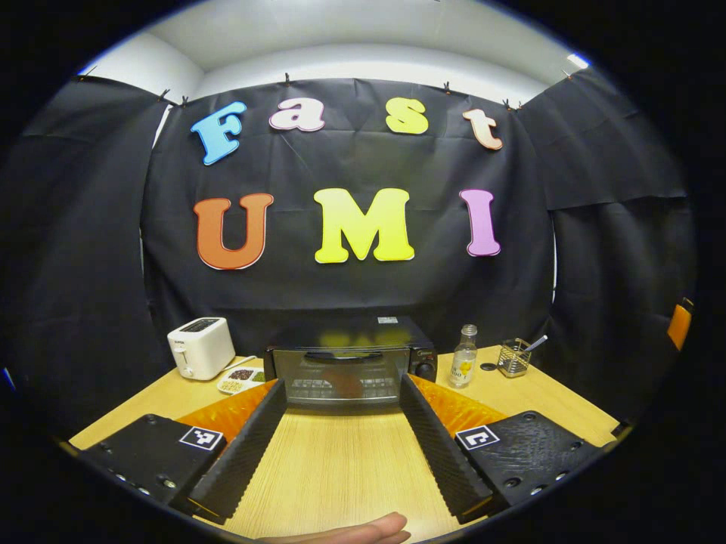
What distance separates the white toaster at pixel [201, 348] from the camera in cm? No need to be exact. Answer: 51cm
Roughly how far is the white toaster at pixel [201, 348] from the black electric oven at pixel [349, 362] in the actual scene in cm? No need to be exact. Answer: 42cm
Say the depth of the black electric oven at pixel [349, 362]. Measure in cm. No need to be exact. Answer: 43cm
The spot at [448, 192] is how far from the spot at [283, 221] in cm? No need to be exact. Answer: 63cm
How far apart are the spot at [424, 429] and the spot at [303, 100] in real space, point to point in cm? No need to be exact. Answer: 122cm
What's the range from the camera to the spot at [283, 221] in cm? No need to be exact. Answer: 80cm
between the spot at [215, 339] and the spot at [448, 192] which is further from camera Answer: The spot at [448, 192]
